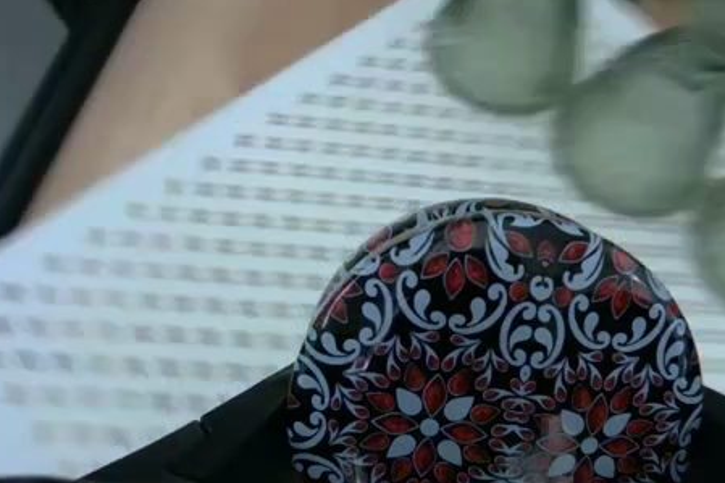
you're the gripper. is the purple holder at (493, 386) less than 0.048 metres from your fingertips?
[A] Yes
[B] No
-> A
